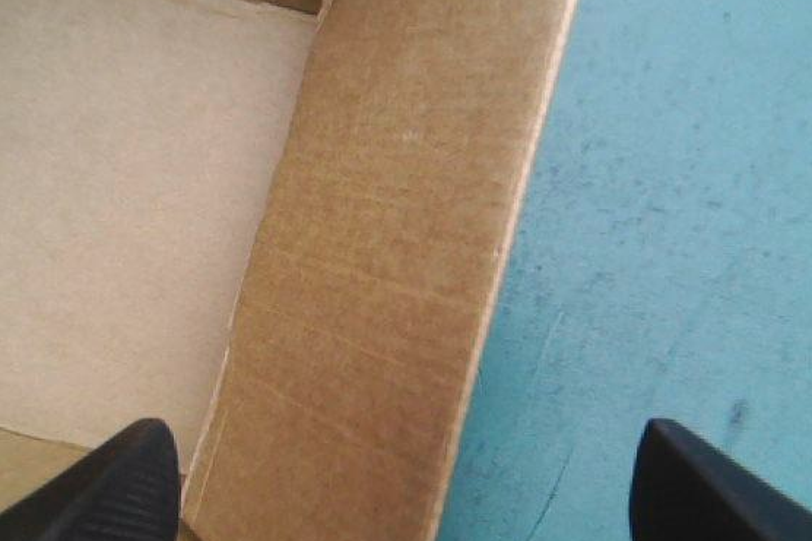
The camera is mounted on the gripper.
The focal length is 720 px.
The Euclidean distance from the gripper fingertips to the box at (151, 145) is 19.4 centimeters.
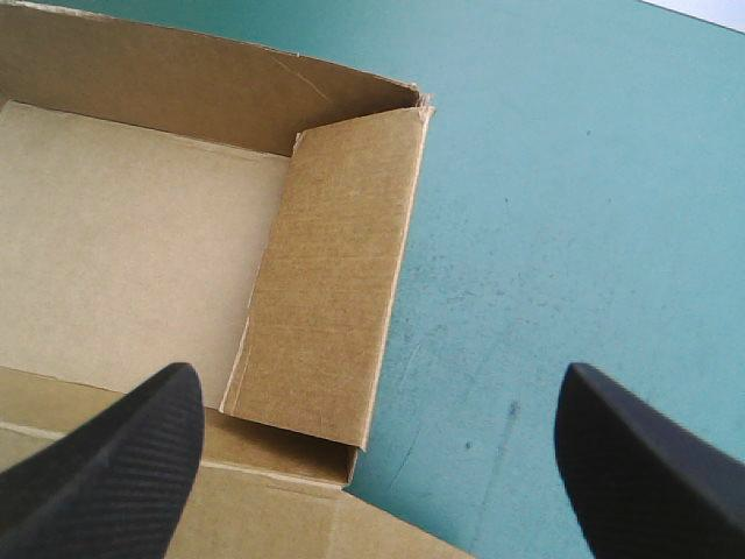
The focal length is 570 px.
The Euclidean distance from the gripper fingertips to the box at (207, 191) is 29.6 centimeters.
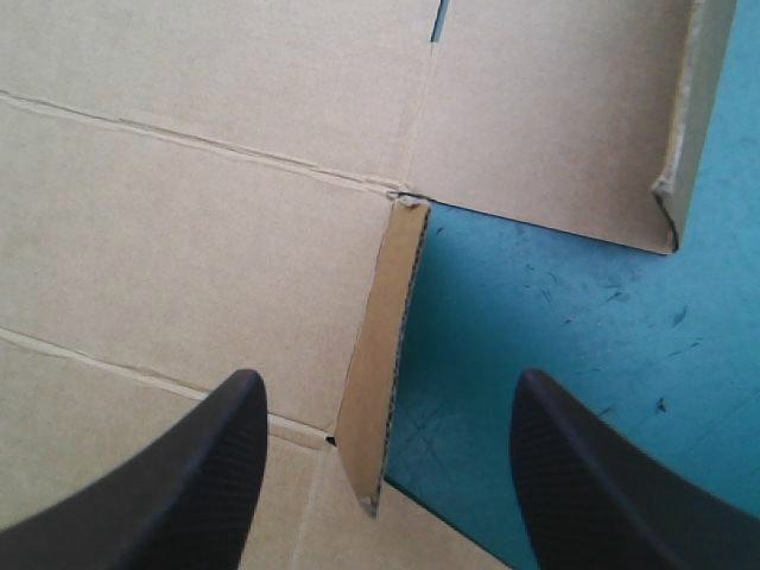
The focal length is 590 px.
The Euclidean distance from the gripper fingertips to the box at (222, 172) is 15.5 centimeters.
